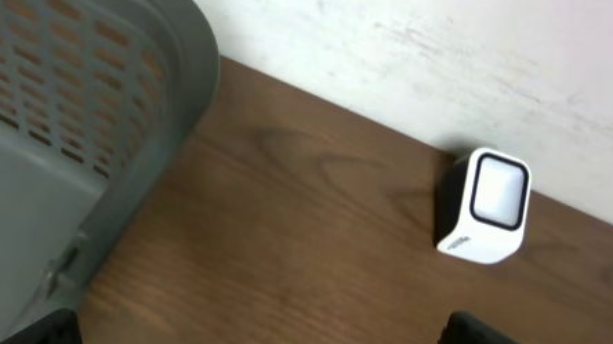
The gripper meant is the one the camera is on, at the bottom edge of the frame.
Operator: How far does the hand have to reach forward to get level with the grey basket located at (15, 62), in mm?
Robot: 311
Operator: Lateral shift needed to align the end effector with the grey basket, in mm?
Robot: left 205
